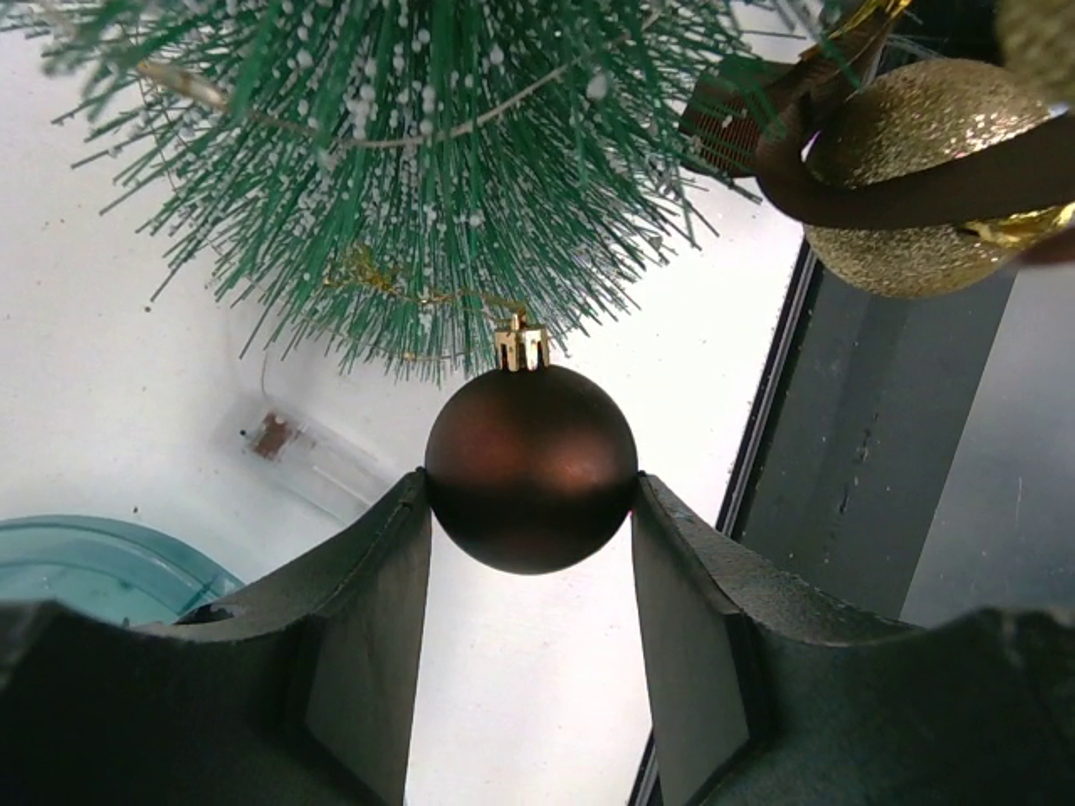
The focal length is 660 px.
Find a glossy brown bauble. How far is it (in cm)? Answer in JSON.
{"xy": [531, 457], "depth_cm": 12.9}
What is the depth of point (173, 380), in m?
0.317
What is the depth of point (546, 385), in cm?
13.6
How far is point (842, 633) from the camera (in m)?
0.063
